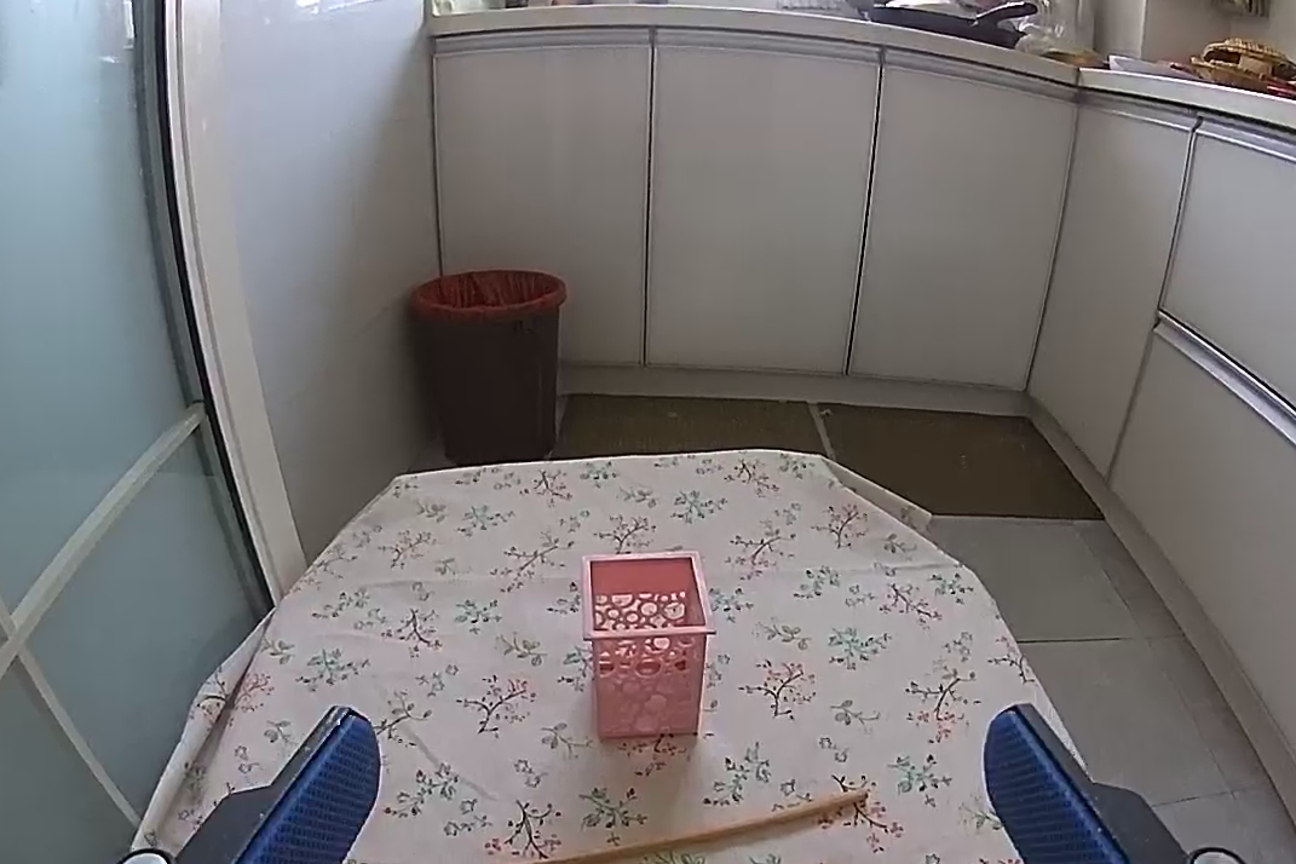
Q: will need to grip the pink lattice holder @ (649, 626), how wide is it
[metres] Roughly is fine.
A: 0.06 metres.
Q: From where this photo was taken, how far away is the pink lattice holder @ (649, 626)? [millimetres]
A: 391 millimetres.
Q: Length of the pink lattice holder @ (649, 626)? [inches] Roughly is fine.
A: 4 inches.
